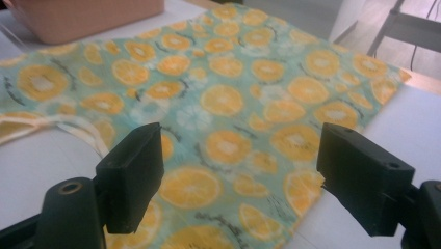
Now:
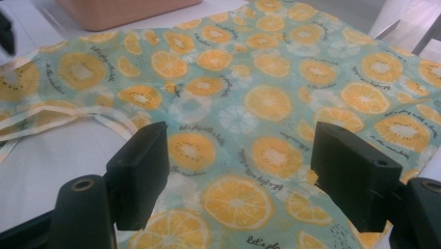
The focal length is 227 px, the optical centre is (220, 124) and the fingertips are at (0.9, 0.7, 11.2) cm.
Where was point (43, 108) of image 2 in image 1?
[3, 120]
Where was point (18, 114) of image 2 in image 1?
out of view
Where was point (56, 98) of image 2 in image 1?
[17, 109]
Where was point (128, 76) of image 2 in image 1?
[90, 85]
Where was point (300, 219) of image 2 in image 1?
[242, 194]
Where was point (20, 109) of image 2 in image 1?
out of view
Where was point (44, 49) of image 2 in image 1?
[1, 63]
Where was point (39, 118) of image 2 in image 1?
[0, 130]
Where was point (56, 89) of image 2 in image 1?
[16, 101]
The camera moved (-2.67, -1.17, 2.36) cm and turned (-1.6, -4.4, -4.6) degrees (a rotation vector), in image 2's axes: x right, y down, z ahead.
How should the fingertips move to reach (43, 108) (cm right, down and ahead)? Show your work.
Match in image 1: (3, 120)
Lens distortion: small
With the camera's turn undone = (3, 120) rotated by (1.6, 4.4, 4.6) degrees = (35, 99)
Disparity in y = 99 − 108 = -9 px, too small to triangulate
Depth ≈ 21.6 cm
Right of the camera ≈ -17.0 cm
Down from the camera ≈ -1.5 cm
Offset = (right, down, depth) − fingertips = (-17.0, -1.5, 21.6) − (0.9, 0.7, 11.2) = (-17.9, -2.2, 10.4) cm
Between the fingers? no
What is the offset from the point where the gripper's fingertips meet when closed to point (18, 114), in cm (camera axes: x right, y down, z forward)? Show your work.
Match in image 1: out of view, so can't triangulate
Depth ≈ 21.3 cm
Right of the camera ≈ -19.2 cm
Down from the camera ≈ -0.9 cm
Offset = (right, down, depth) − fingertips = (-19.2, -0.9, 21.3) − (0.9, 0.7, 11.2) = (-20.1, -1.6, 10.1) cm
Between the fingers? no
